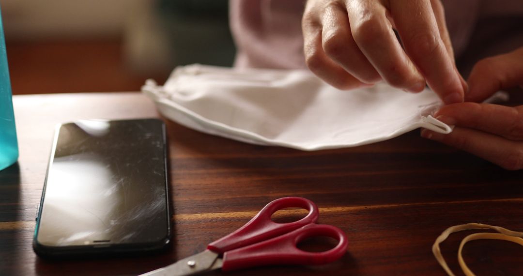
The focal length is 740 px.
* **the smartphone seen at [105, 190] physical width:** 8.6 cm
* **the red scissor handle seen at [287, 250] estimated length:** 6.8 cm
* **the folded fabric mask seen at [290, 108] maximum length:** 23.2 cm
* **range to the folded fabric mask seen at [290, 108]:** 55.9 cm
